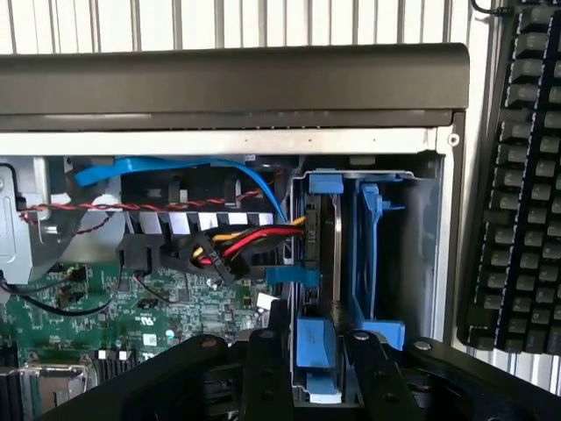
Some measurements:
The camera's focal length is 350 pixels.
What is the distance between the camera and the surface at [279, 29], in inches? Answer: Approximately 12.5 inches.
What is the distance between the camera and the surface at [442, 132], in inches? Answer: Approximately 5.8 inches.
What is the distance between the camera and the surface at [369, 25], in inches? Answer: Approximately 12.3 inches.
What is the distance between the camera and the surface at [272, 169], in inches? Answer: Approximately 8.4 inches.
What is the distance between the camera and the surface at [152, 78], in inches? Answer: Approximately 6.1 inches.
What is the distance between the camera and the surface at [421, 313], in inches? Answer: Approximately 7.2 inches.
